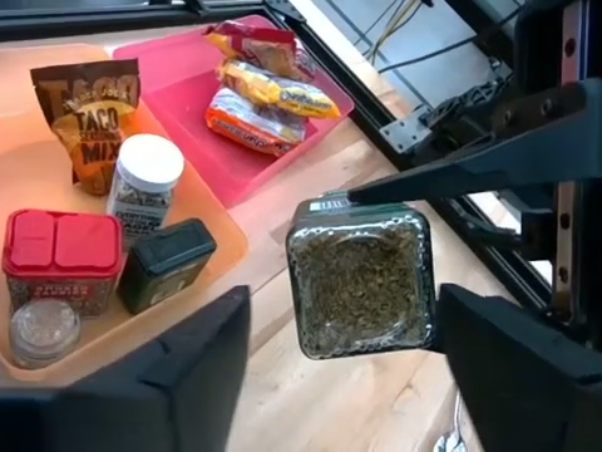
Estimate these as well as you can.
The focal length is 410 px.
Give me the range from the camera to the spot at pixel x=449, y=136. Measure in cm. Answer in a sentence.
I'd estimate 58.3 centimetres.
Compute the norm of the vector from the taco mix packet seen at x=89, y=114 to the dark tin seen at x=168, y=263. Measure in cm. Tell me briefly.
Best guess: 14.2 centimetres.
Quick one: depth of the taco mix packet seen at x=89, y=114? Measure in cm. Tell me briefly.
Close to 32.4 centimetres.
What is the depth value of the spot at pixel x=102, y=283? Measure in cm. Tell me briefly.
Roughly 27.3 centimetres from the viewpoint.
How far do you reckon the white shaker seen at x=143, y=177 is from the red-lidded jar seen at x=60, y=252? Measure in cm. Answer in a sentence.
It's about 7.1 centimetres.
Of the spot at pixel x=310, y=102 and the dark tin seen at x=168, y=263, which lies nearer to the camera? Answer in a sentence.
The dark tin seen at x=168, y=263 sits closer.
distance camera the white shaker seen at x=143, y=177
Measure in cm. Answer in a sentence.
I'd say 28.2 centimetres.
